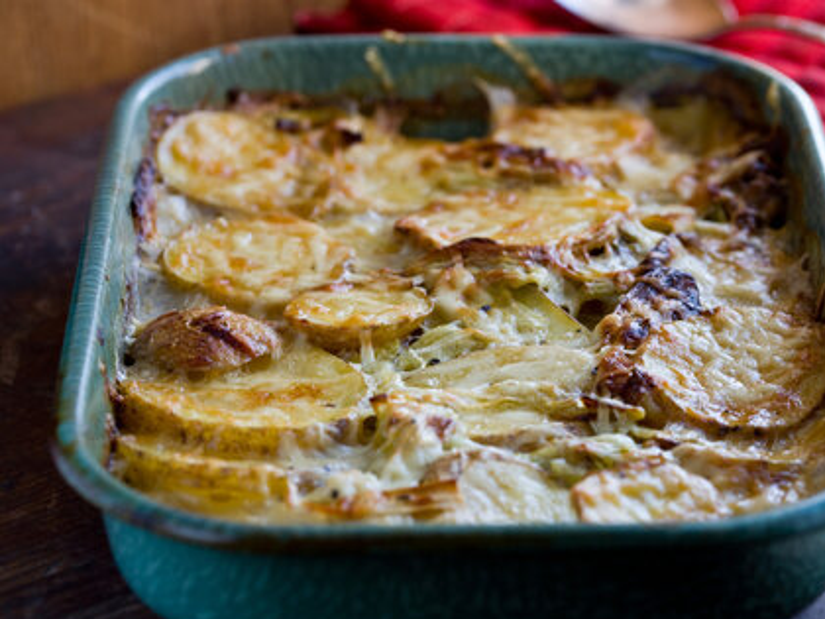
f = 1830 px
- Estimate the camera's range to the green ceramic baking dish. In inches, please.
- 17.1 in.
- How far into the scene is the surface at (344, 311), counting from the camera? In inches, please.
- 22.0 in.
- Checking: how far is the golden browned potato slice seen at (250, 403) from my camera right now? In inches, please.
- 20.4 in.
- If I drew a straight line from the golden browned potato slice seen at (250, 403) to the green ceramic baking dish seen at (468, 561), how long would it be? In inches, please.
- 4.4 in.
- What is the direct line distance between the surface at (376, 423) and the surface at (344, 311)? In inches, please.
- 2.3 in.
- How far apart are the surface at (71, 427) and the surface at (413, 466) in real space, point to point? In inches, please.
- 3.6 in.
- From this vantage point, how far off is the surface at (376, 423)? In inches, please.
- 20.1 in.
